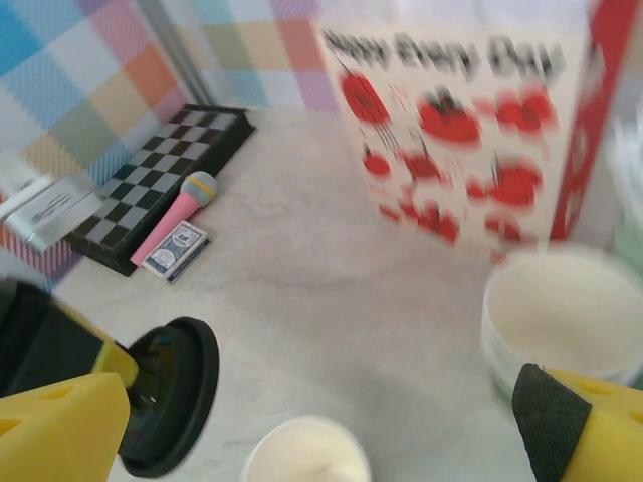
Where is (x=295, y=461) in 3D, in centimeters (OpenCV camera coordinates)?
(-1.7, 17.8, 31.9)

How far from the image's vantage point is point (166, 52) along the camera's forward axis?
766mm

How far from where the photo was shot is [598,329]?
24.3cm

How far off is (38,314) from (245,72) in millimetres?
662

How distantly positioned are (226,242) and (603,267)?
0.46 metres

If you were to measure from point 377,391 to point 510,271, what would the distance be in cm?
19.3

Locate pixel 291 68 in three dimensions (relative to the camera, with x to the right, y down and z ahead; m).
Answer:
(-0.043, -0.301, 0.682)

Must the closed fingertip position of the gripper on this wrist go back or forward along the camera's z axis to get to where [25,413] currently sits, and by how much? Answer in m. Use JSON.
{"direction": "back", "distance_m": 0.022}

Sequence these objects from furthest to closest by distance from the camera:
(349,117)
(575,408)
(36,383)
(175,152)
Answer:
(175,152) > (349,117) > (36,383) > (575,408)

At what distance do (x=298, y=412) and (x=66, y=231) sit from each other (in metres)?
0.28

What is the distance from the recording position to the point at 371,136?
399 mm

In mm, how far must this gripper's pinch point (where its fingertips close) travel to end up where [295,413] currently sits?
335

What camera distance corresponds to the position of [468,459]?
13.02 inches

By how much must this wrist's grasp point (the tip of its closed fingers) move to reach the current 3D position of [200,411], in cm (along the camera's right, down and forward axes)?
(-6.2, 5.3, 11.1)

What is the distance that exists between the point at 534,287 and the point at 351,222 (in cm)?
29.3

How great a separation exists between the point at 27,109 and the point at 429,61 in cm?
61.3

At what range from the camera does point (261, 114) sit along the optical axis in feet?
2.54

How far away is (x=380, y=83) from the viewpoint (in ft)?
1.09

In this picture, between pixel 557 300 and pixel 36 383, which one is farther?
pixel 557 300

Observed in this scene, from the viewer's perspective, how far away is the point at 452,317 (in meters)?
0.41

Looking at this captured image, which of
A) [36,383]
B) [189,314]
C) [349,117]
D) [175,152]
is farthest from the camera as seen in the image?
[175,152]

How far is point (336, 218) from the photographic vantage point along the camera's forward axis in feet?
1.79

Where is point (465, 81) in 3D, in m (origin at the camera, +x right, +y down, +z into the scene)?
(0.106, -0.114, 0.279)

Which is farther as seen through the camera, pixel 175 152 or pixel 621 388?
pixel 175 152

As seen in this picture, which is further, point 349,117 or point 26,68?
point 26,68

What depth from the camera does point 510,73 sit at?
255 millimetres

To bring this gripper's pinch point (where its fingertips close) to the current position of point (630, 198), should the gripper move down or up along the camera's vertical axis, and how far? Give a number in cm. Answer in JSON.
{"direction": "up", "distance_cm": 6.1}
